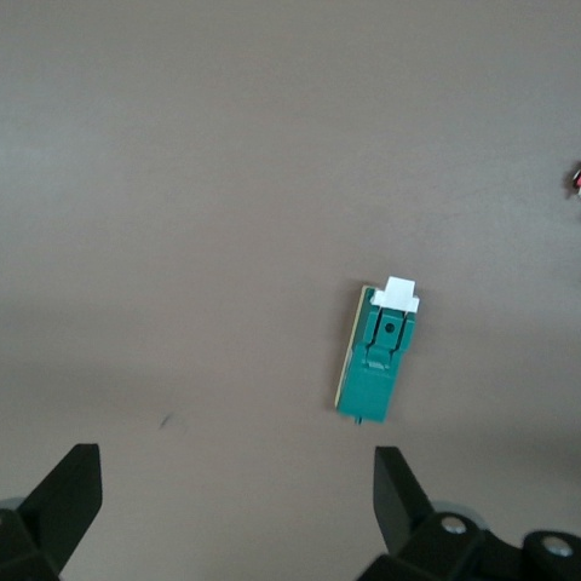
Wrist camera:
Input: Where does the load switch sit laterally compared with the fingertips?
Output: 11.0 cm to the right
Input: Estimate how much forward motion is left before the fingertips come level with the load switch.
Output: roughly 25.1 cm
